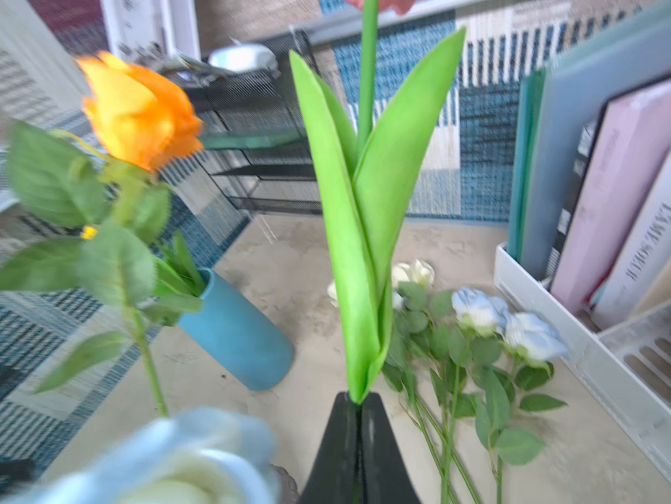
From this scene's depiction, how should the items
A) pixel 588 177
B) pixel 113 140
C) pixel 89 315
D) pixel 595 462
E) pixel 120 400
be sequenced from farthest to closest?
pixel 89 315
pixel 120 400
pixel 595 462
pixel 588 177
pixel 113 140

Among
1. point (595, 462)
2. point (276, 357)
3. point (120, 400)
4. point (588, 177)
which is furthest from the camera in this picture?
point (120, 400)

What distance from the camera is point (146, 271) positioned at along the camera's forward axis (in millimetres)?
204

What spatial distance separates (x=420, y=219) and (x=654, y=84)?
1.543 feet

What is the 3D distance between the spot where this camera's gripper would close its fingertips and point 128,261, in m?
0.182

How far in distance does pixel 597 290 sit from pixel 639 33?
26.8 centimetres

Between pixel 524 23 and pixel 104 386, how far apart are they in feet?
3.282

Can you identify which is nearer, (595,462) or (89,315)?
(595,462)

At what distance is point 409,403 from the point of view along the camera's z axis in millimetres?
412

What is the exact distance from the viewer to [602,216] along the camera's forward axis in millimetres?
256

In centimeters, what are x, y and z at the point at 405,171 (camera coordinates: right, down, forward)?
(2.2, -2.3, 8.5)

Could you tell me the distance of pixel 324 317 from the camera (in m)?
0.563

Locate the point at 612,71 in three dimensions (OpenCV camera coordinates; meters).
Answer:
(0.282, -0.172, 0.264)

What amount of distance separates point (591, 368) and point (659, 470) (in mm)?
103

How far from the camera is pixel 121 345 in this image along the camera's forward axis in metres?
0.224

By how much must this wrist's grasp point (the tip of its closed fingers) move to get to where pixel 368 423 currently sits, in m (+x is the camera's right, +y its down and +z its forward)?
(0.001, -0.006, -0.017)

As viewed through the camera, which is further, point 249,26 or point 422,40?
point 249,26

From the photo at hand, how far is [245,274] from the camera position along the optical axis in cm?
73.0

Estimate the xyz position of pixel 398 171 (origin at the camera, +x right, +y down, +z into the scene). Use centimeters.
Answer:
(1.9, -2.3, 8.4)

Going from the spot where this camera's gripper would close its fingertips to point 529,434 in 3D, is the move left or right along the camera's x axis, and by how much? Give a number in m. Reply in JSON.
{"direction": "right", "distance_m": 0.213}

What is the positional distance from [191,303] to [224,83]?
1.280 feet

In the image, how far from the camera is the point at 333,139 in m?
0.087

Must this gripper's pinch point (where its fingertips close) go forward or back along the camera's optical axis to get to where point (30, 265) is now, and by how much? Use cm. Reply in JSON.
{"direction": "forward", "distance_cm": 9.2}

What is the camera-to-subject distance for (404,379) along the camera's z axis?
0.418 meters

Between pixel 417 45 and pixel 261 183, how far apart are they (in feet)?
1.765

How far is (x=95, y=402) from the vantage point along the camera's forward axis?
0.658m
